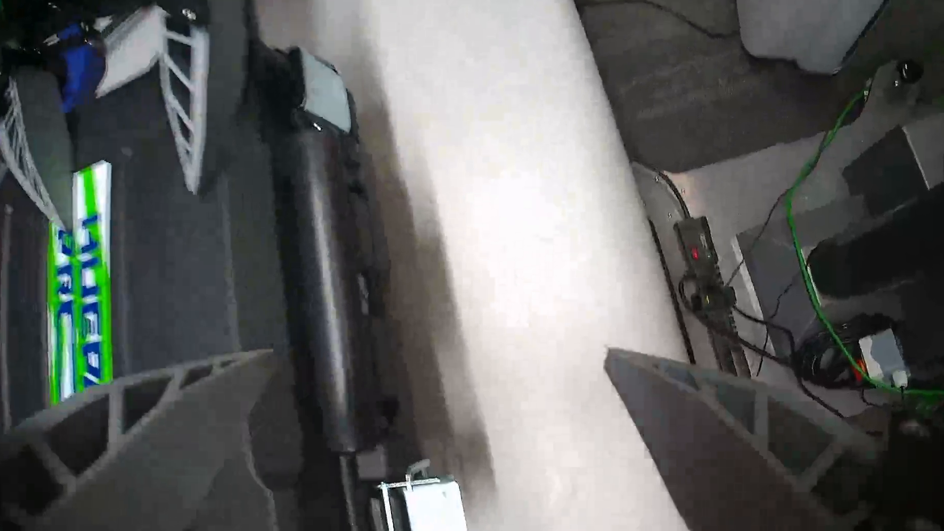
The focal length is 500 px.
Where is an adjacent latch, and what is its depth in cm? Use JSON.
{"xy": [421, 530], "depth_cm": 18.8}
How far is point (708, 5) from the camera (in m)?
1.126
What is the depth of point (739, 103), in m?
1.053
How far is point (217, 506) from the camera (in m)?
0.163
